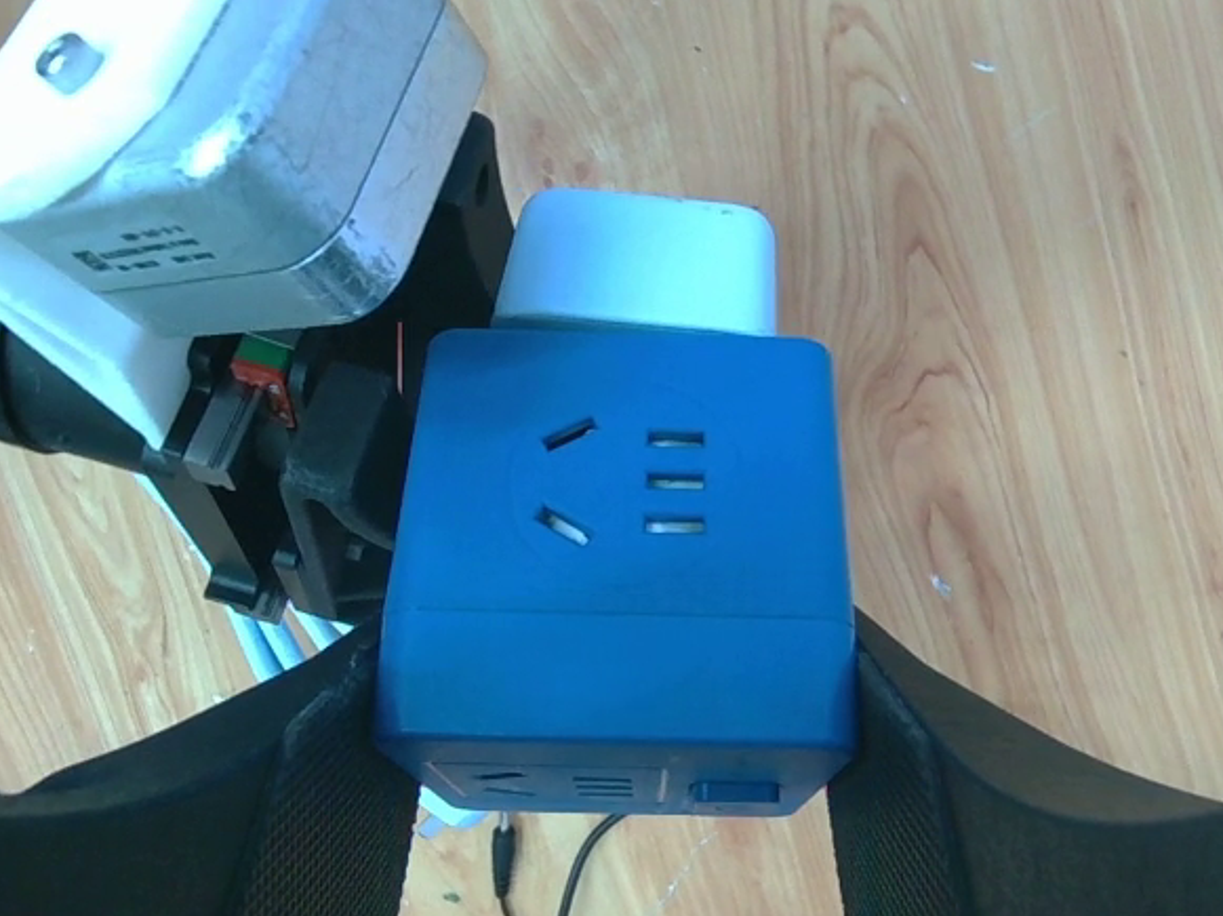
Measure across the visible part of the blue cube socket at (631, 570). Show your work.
Physical size ≈ 5.7 cm
Opposite edges: (392, 567), (847, 574)
Size in pixels = sqrt((847 - 392)^2 + (574 - 567)^2) = 455 px
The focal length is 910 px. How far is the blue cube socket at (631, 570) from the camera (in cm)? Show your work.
Distance from the camera = focal length * physical size / size in pixels = 910 * 5.7 / 455 = 11.4 cm
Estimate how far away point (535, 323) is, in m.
0.14
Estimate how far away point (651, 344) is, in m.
0.13
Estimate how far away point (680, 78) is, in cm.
28.4
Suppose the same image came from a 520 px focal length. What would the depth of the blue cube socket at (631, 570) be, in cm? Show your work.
Distance from the camera = focal length * physical size / size in pixels = 520 * 5.7 / 455 = 6.5 cm
